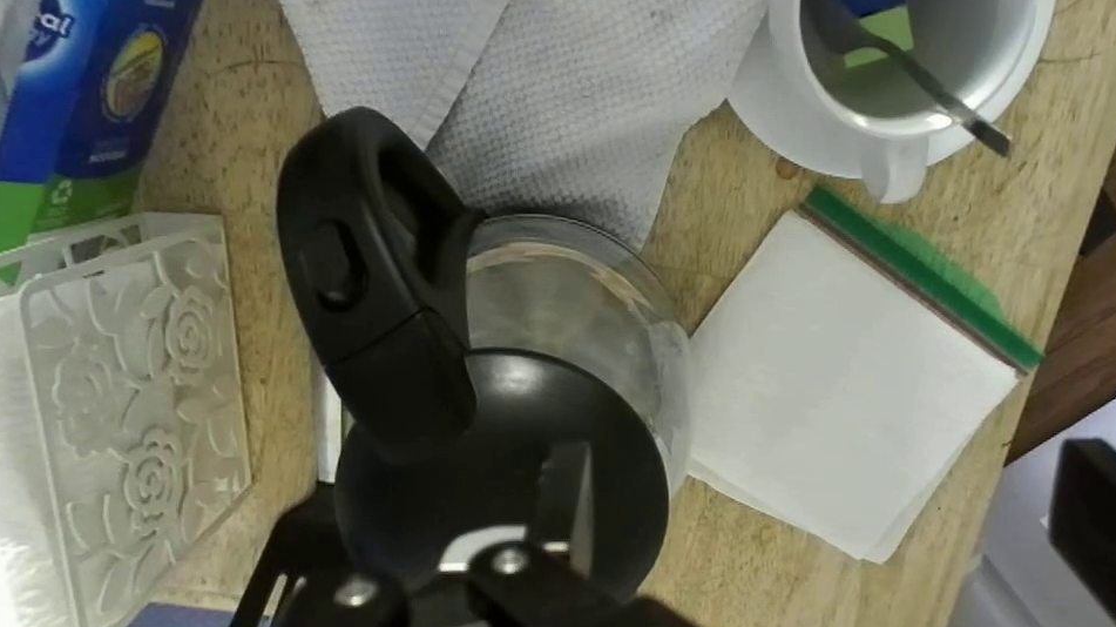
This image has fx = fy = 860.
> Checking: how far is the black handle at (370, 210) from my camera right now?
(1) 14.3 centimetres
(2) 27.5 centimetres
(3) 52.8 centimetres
2
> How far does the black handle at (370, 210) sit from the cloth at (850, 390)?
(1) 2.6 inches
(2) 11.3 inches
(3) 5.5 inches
2
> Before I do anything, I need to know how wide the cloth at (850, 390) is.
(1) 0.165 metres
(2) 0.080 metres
1
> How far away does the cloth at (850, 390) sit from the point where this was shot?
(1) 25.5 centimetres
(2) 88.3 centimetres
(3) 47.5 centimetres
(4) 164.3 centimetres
3
